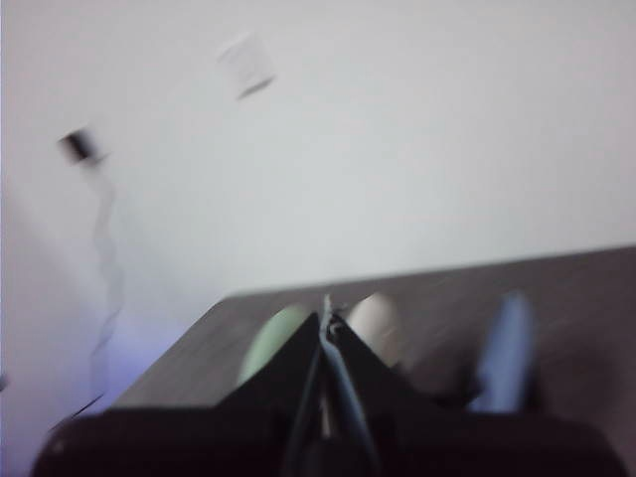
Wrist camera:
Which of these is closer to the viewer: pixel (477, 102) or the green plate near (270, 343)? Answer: The green plate near (270, 343).
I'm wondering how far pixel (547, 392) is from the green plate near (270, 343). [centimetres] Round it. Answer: 34 cm.
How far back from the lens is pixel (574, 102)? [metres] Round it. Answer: 0.64 m.
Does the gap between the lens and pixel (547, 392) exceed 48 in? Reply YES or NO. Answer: NO.
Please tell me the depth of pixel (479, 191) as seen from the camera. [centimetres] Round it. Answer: 78 cm.
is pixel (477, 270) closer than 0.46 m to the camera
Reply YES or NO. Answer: NO.
